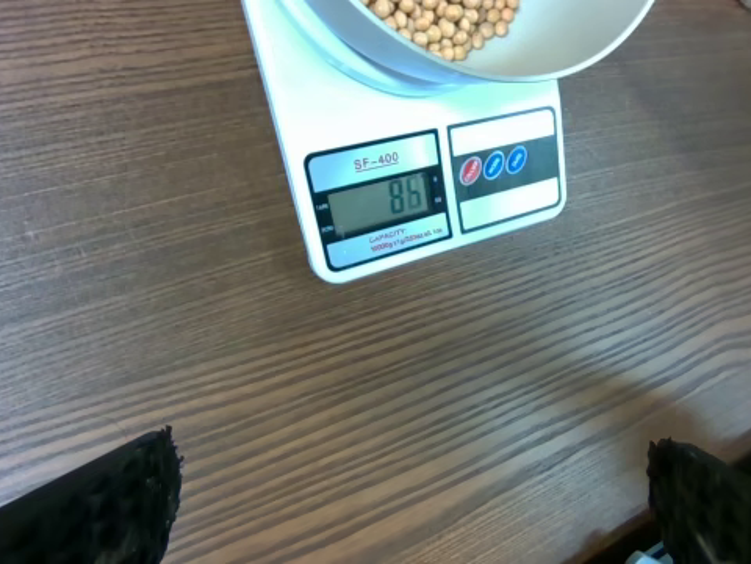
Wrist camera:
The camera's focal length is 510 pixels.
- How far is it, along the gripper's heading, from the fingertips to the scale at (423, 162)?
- About 17.8 cm, forward only.
